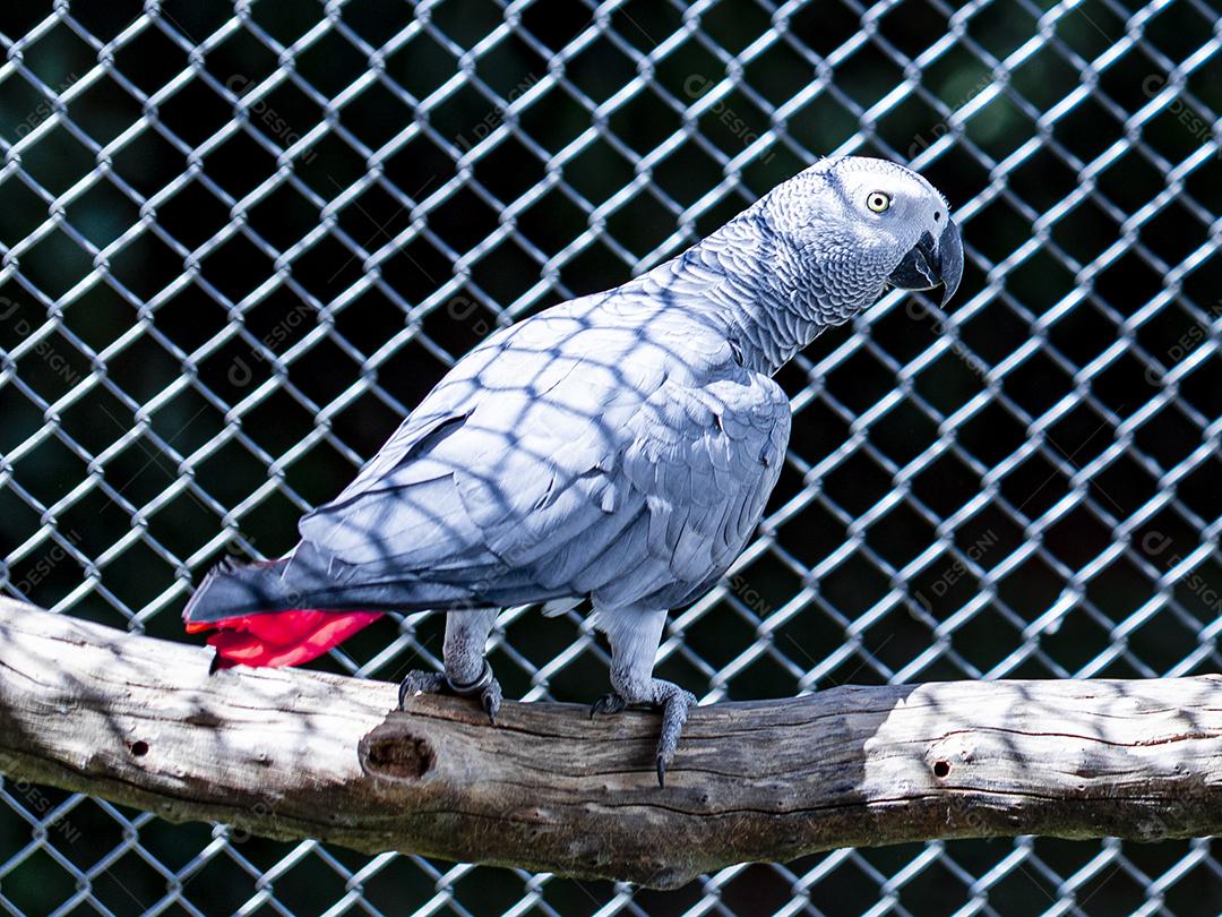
i need the depth for the point at (826, 759)
A rough figure will do. -> Approx. 653 mm
Camera distance of the african grey parrot? A rough figure will do. -> Approx. 643 mm
I need to know if the point at (646, 594) is closer than 1000 mm to the camera. Write 1 for yes and 0 for no. -> 1
Range to the point at (1103, 764)? A rough figure will do. -> Approx. 647 mm
Has the point at (154, 769) got more than 270 mm of space between it and the camera? Write 1 for yes and 0 for no. -> 1
In the actual world, the point at (154, 769) is how far from the african grey parrot @ (594, 450)? A rough figure will do. -> Approx. 180 mm
Between the point at (826, 759) and the point at (646, 594), what's the distance? A rough figure will do. -> Approx. 84 mm
